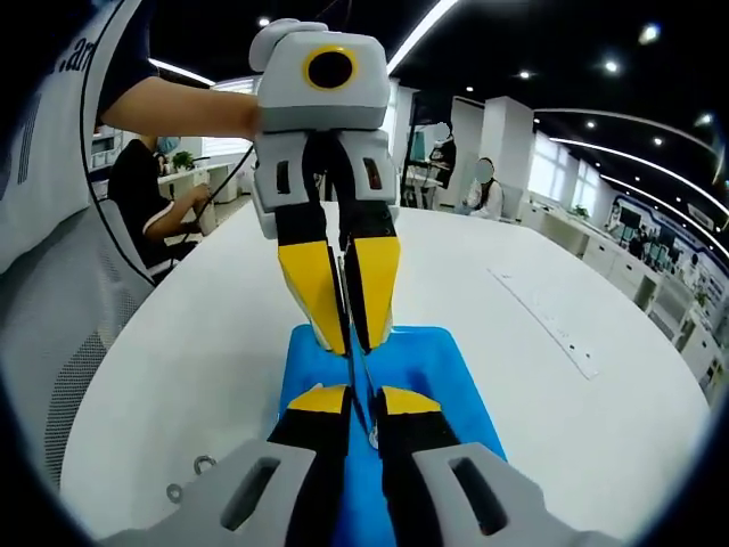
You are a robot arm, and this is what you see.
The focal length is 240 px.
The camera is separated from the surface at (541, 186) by 153.9 inches.
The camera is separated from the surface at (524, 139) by 118.8 inches.
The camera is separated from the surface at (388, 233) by 4.3 inches.
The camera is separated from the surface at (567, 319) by 12.0 inches.
